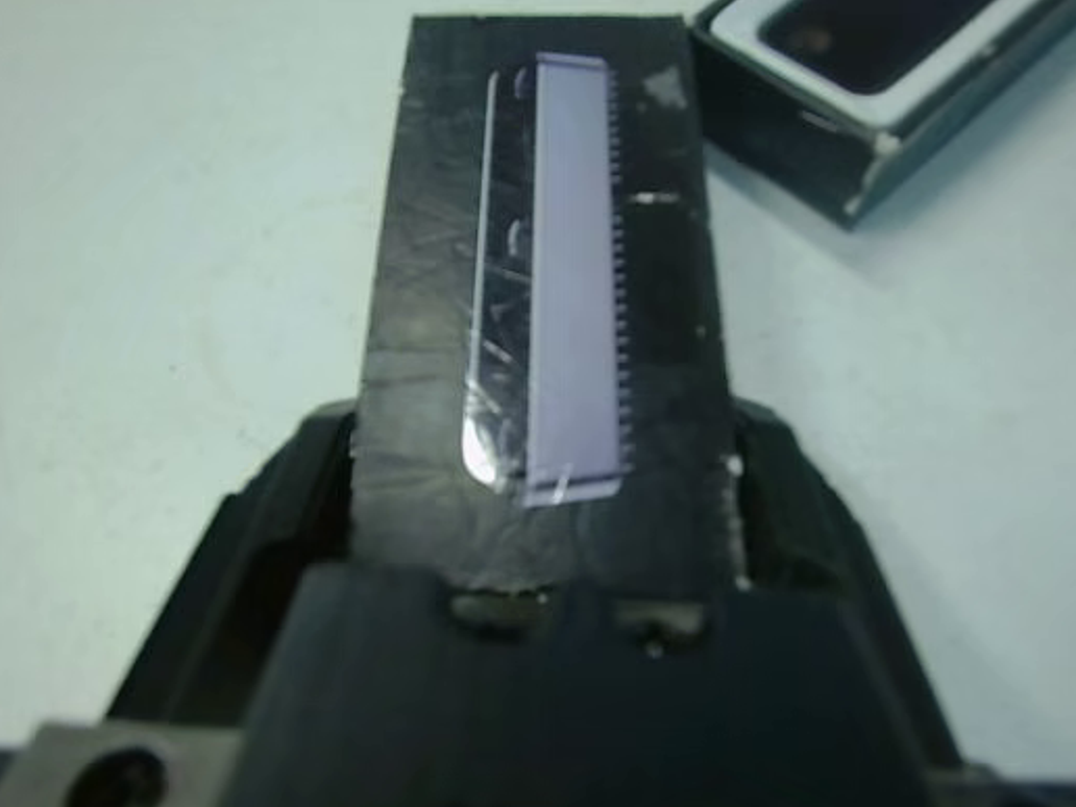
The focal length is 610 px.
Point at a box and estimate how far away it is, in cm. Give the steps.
Pixel: (543, 422)
Endpoints: (374, 307), (716, 307)
Apparent span = 716 - 374 = 342 px
Real span: about 5.4 cm
Depth = focal length * real span / apparent span = 610 * 5.4 / 342 = 9.6 cm
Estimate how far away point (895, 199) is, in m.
0.126
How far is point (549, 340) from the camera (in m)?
0.095
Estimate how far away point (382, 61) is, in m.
0.165
